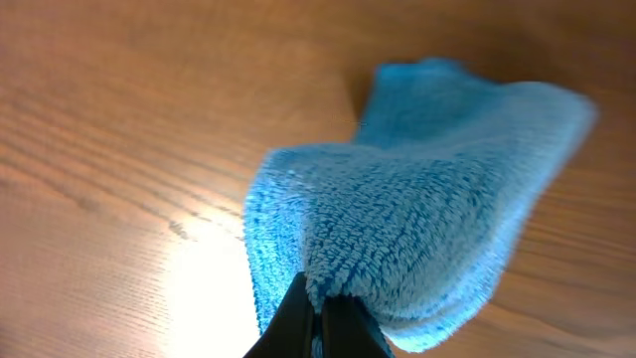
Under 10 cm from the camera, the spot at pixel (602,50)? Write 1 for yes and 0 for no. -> 0
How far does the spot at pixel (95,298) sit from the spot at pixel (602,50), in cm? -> Estimated: 43.5 cm.
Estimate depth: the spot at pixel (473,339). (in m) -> 0.252 m.
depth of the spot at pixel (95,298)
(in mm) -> Somewhere near 277 mm.
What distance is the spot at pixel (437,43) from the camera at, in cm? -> About 22.7 cm.
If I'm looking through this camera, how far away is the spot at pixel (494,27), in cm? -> Roughly 22.3 cm from the viewpoint.
